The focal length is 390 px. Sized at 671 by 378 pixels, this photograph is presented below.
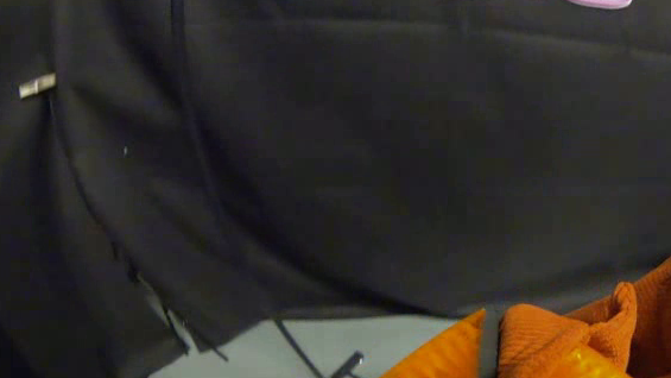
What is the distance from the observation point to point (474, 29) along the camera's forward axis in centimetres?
53.3

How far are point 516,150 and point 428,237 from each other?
0.30 m

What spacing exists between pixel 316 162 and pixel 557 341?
2.196ft

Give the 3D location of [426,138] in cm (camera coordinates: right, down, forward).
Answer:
(16.5, -10.4, 67.0)

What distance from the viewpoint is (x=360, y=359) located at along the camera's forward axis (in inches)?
42.19

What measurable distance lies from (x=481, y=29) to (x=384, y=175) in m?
0.36

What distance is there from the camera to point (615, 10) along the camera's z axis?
446mm

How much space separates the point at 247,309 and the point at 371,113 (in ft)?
2.86

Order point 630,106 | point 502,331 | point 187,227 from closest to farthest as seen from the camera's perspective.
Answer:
point 502,331 → point 630,106 → point 187,227

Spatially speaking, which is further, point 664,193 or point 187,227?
point 187,227

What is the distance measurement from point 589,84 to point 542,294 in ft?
2.28

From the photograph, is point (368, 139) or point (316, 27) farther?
point (368, 139)

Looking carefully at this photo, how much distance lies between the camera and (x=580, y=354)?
8.8 cm

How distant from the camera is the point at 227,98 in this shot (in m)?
0.70

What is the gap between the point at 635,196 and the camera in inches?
26.39

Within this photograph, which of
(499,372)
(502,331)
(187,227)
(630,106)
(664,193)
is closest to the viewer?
(499,372)

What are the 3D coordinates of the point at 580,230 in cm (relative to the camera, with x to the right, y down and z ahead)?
(55.7, 12.8, 75.2)

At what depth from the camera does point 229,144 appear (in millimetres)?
761

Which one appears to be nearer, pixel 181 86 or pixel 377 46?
pixel 377 46

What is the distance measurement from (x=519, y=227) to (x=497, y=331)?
74.8 centimetres

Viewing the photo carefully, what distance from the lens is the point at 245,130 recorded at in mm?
732

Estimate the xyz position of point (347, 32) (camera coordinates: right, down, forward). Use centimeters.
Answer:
(0.3, -28.4, 58.2)

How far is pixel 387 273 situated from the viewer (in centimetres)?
93.4
